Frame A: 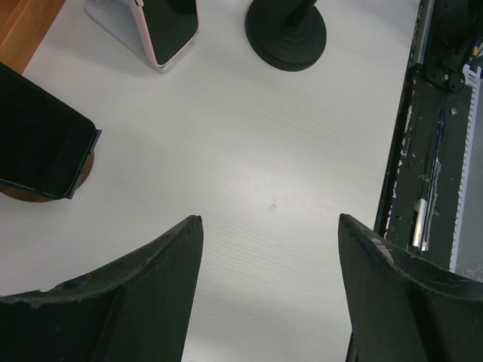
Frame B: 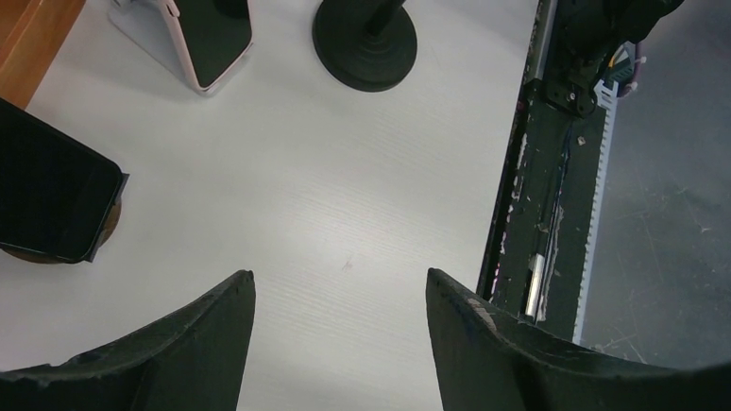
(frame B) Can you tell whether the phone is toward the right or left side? left
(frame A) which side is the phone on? left
